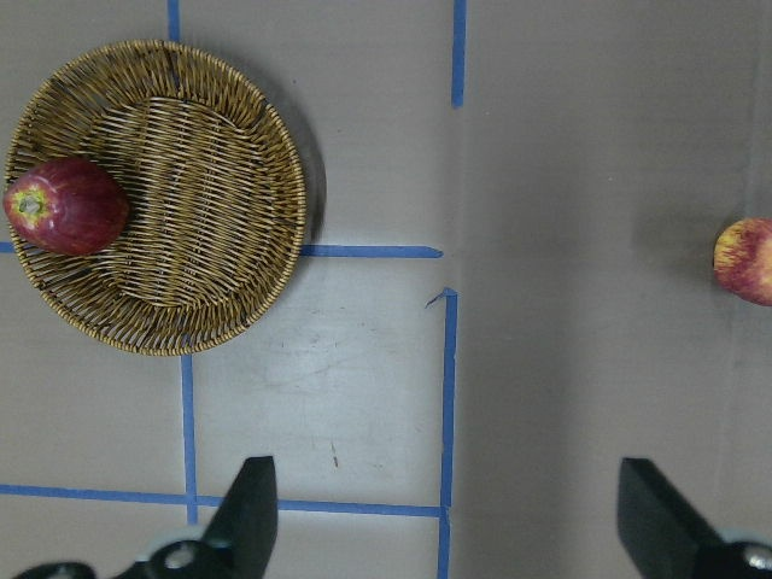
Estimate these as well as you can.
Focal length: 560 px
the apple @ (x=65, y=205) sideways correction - Left: 26.2cm
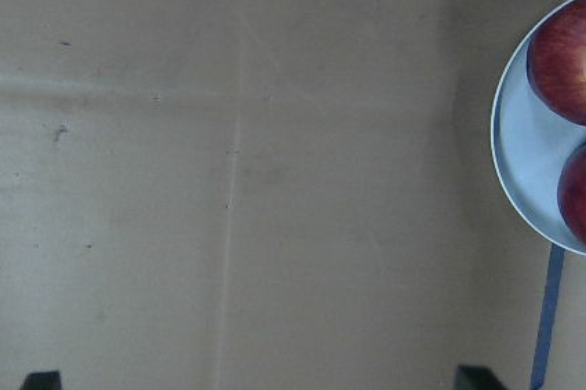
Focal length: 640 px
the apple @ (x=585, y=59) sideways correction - Right: 20.1cm
